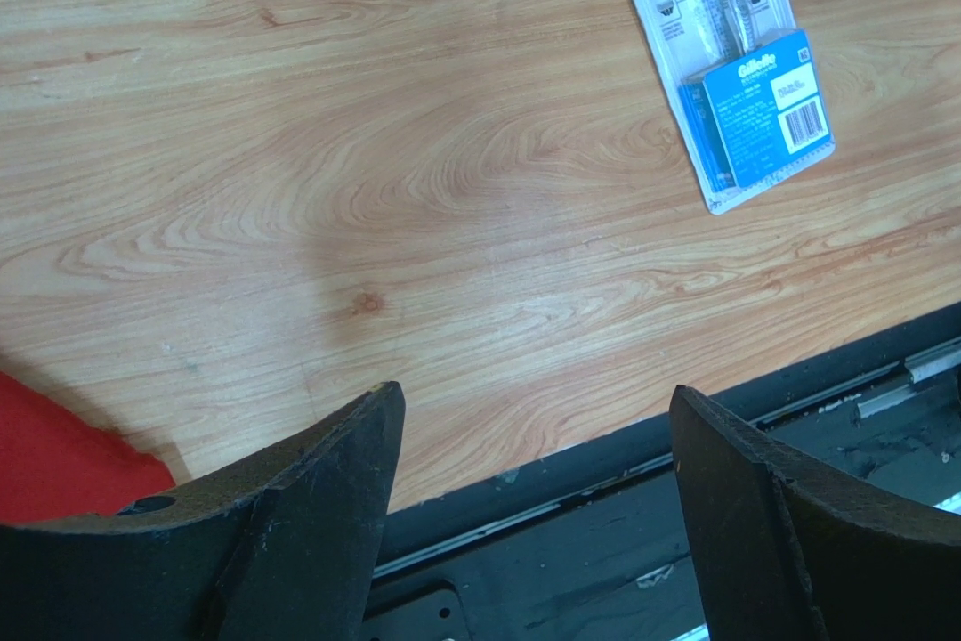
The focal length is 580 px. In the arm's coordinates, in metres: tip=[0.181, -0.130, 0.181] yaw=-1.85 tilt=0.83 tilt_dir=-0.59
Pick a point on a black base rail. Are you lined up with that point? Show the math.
Black base rail: pixel (722, 497)
Where the gripper would land if lowered vertically: (436, 331)
Error right in the image ≈ 0.019 m
Error up in the image ≈ -0.007 m
Image right, in the arm's axes = (cos(yaw), sin(yaw)) = (cos(-1.85), sin(-1.85)) = (-0.276, -0.961)
Image up, in the arm's axes = (-sin(yaw), cos(yaw)) = (0.961, -0.276)
Move = error right × image right + error up × image up = 0.019 × (-0.276, -0.961) + (-0.007) × (0.961, -0.276) = (-0.012, -0.016) m
Goal = tip + move = (0.181, -0.130) + (-0.012, -0.016) = (0.169, -0.146) m
Distance to move = √((-0.012)² + (-0.016)²) = 0.02000 m
Lined up (within 0.02 m)? 0.02000 ≥ 0.02, so no
